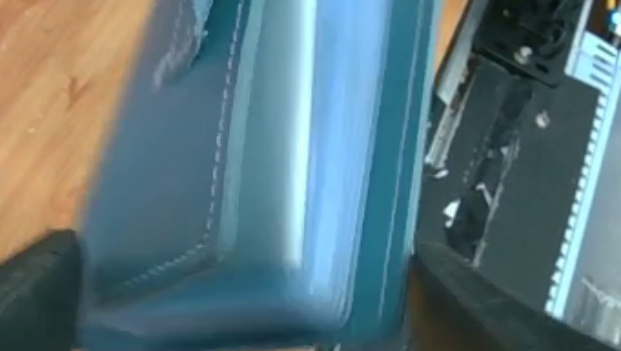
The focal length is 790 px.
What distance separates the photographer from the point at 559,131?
57.8 centimetres

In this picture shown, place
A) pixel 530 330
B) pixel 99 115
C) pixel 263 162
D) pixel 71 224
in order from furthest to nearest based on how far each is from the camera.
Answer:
pixel 99 115
pixel 71 224
pixel 263 162
pixel 530 330

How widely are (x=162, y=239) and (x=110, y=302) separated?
0.018m

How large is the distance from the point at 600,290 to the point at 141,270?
0.465m

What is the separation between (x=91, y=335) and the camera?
148 mm

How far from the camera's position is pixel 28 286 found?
10.9cm

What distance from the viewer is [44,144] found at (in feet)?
1.500

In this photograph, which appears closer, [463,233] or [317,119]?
[317,119]

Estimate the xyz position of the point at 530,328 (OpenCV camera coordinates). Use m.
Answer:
(0.026, 0.018, 0.098)

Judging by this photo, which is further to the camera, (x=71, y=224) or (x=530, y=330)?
(x=71, y=224)

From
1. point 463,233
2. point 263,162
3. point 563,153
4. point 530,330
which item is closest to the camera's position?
point 530,330

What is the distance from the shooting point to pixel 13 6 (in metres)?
0.483

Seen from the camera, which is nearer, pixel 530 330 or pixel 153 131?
pixel 530 330

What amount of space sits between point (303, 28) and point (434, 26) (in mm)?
39

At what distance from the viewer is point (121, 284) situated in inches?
5.48

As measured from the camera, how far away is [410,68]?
16.7 cm

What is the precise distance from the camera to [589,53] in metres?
0.621

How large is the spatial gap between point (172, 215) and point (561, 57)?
0.526 m

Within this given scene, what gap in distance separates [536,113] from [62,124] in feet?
1.089

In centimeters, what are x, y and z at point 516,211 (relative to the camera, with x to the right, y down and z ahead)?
(13.6, 2.4, 54.2)

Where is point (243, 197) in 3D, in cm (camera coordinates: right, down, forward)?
(-1.1, 0.4, 12.9)

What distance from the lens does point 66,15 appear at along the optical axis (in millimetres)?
492

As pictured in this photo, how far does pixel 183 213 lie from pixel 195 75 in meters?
0.026
